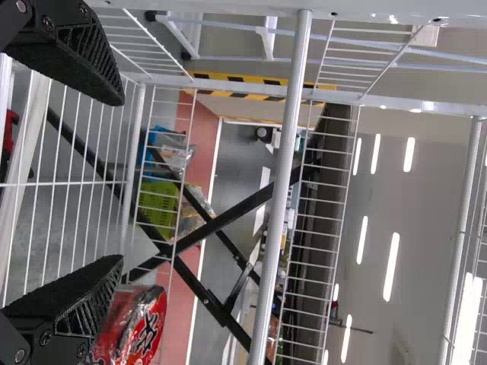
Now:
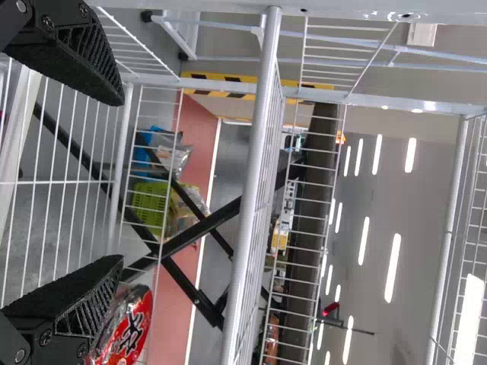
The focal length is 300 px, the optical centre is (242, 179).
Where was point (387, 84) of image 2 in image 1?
[388, 84]
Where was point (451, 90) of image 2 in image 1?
[451, 91]
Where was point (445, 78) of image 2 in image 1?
[445, 79]
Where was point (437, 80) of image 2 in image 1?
[437, 81]
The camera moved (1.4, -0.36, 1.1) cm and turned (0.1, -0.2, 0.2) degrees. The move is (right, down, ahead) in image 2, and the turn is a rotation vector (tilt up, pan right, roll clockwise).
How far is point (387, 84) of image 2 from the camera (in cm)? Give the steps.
Same point in image 1: (388, 84)
Lens distortion: small
With the camera's turn undone = (388, 84) rotated by (-0.1, 0.2, -0.2) degrees = (389, 84)
Parallax in x = 389 − 387 = 2 px, too small to triangulate
Depth by eye ≈ 139.1 cm
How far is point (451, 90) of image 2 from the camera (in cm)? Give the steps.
Same point in image 1: (451, 91)
Lens distortion: small
With the camera's turn undone = (451, 91) rotated by (-0.1, 0.2, -0.2) degrees = (452, 91)
Parallax in x = 452 − 451 = 1 px, too small to triangulate
Depth by eye ≈ 134.6 cm
